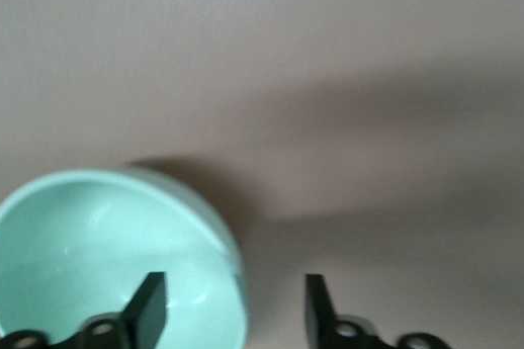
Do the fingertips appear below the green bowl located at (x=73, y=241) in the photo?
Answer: yes
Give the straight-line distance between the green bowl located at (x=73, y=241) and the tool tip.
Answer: ~4.8 in
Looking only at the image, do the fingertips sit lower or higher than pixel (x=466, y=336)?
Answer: higher
